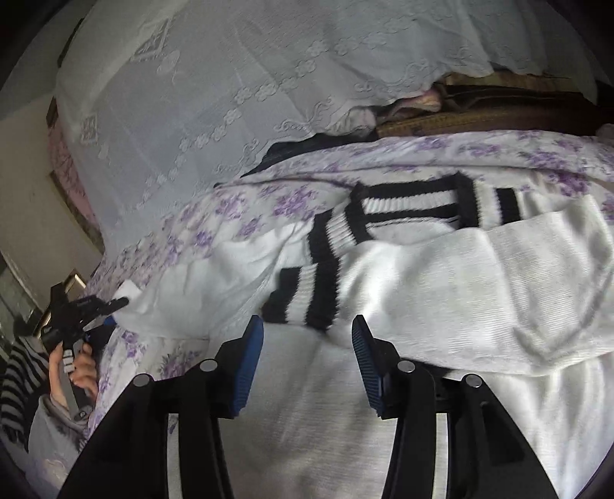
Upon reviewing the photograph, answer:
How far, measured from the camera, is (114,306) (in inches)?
11.24

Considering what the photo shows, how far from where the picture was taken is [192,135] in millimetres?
537

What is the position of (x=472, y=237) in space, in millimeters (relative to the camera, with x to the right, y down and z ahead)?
(133, -20, 157)

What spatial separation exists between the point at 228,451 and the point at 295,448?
0.167 ft

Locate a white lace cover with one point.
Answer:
[230, 96]

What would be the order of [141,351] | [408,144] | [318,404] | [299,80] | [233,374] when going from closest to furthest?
[233,374]
[318,404]
[141,351]
[408,144]
[299,80]

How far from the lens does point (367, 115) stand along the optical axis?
0.43 meters

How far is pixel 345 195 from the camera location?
0.29 m

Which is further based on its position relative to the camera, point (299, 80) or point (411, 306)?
point (299, 80)

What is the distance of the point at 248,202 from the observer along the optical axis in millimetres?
420

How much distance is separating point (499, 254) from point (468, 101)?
1.411 feet

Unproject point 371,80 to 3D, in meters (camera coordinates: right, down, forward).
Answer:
(0.128, -0.369, 0.363)

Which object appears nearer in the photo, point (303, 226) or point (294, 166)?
point (303, 226)

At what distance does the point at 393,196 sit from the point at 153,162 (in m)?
0.74

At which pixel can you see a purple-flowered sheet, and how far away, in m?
(238, 215), 0.396 m

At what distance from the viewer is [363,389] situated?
0.387 feet

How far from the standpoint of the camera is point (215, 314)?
9.60 inches

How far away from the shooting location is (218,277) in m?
0.29

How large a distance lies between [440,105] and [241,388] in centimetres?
59.0
